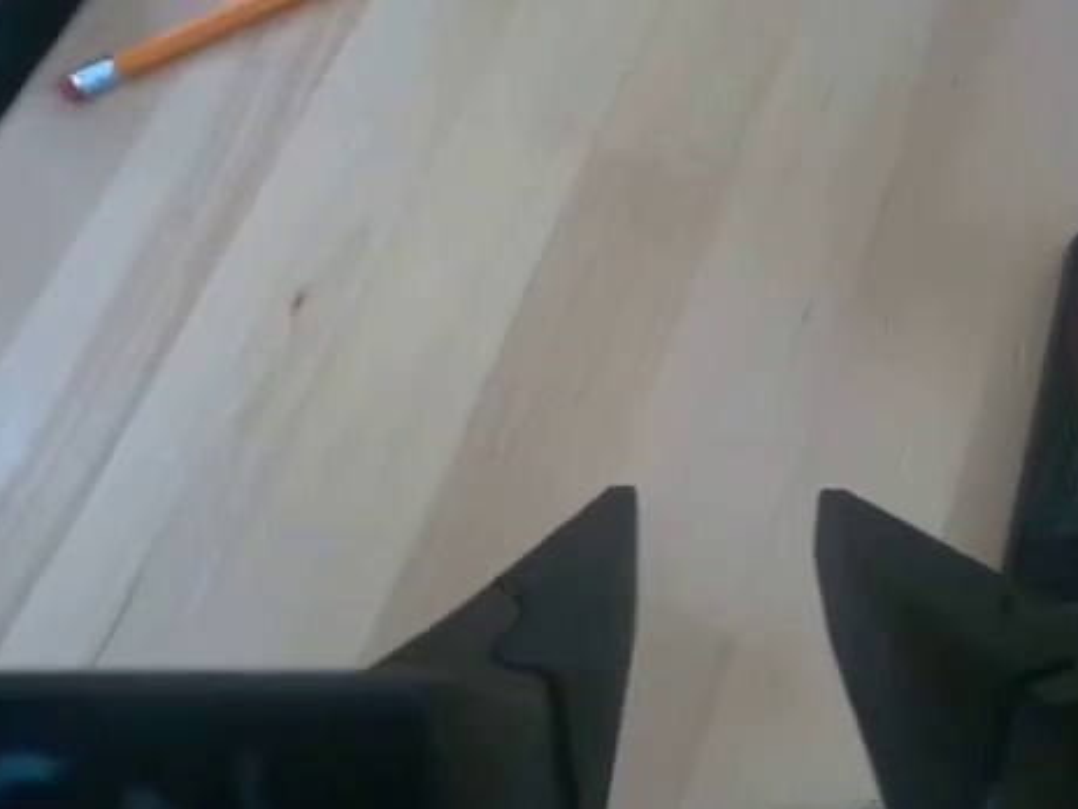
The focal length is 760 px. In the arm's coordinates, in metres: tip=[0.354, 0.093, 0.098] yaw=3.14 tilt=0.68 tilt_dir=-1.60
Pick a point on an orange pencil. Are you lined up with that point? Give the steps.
Orange pencil: at (159, 49)
Going straight down, the gripper lands at: (680, 609)
Offset right in the picture: about -0.166 m
Offset up in the picture: about 0.173 m
Picture right, in the arm's axes = (cos(yaw), sin(yaw)) = (cos(3.14), sin(3.14)) = (-1.000, 0.002)
Picture up, in the arm's axes = (-sin(yaw), cos(yaw)) = (-0.002, -1.000)
Move = offset right * picture right + offset up * picture up = -0.166 * (-1.000, 0.002) + 0.173 * (-0.002, -1.000) = (0.166, -0.173) m
Target = tip + move = (0.354, 0.093) + (0.166, -0.173) = (0.520, -0.080) m
Distance to move = sqrt(0.166^2 + (-0.173)^2) = 0.240 m
Lined up (within 0.02 m)? 0.240 >= 0.02, so no
